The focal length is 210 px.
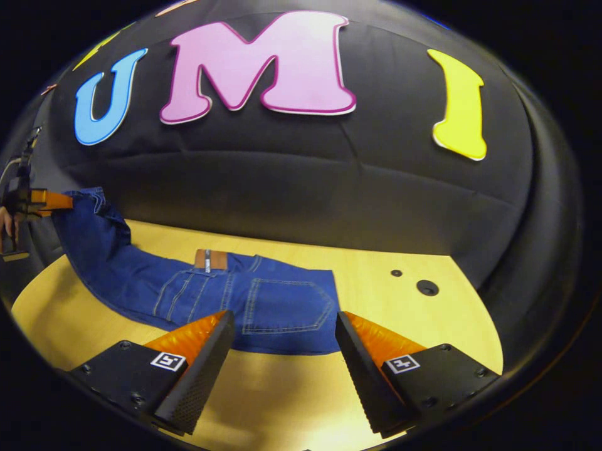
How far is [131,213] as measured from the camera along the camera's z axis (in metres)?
0.489

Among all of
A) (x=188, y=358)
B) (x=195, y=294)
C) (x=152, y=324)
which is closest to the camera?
(x=188, y=358)

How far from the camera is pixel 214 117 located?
0.290 metres

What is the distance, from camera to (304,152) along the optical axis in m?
0.330

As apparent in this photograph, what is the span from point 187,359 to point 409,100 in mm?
447

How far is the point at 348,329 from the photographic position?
11.2cm

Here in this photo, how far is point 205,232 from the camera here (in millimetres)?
495

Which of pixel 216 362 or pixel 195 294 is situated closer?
pixel 216 362

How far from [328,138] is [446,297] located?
419mm

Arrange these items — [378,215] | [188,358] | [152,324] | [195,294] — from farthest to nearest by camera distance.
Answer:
[378,215], [195,294], [152,324], [188,358]

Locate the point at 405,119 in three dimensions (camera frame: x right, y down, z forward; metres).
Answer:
(0.188, -0.211, 0.271)

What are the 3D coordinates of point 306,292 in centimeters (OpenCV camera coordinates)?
(1.0, 12.2, 30.8)

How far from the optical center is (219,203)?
41.8cm

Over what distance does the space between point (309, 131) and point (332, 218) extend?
0.201m

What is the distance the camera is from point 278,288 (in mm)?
312

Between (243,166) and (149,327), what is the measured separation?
35.9 cm

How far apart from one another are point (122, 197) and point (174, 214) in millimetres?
223

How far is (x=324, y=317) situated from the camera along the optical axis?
26.1 cm

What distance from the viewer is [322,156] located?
33.2 cm

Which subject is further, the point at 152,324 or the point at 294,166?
the point at 294,166

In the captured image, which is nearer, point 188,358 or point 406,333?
point 188,358

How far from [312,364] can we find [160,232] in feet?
1.808

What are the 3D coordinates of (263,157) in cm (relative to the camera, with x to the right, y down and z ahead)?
(-6.5, -14.0, 34.0)
